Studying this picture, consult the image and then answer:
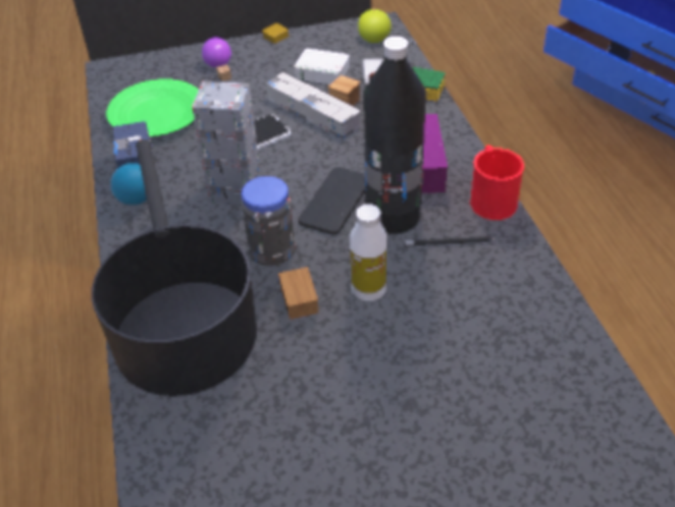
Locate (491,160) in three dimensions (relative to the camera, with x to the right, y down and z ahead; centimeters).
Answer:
(24.3, -14.8, 126.4)

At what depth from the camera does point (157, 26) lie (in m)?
1.831

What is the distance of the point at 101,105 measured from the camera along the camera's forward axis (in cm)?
151.0

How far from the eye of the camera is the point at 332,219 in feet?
4.139

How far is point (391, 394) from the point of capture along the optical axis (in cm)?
104.5

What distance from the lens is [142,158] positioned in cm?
117.6

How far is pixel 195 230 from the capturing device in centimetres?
111.0

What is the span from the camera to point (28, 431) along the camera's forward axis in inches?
80.63

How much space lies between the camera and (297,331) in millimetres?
1121

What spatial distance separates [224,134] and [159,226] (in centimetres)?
18.5

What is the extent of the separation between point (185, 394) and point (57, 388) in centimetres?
121.4

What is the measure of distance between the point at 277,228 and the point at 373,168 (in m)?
0.164

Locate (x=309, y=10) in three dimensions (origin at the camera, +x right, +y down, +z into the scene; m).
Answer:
(-0.068, -0.580, 1.902)

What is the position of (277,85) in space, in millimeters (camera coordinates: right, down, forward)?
(-109, -309, 1472)

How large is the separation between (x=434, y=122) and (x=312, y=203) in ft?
0.833

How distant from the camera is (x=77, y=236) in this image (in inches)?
99.31
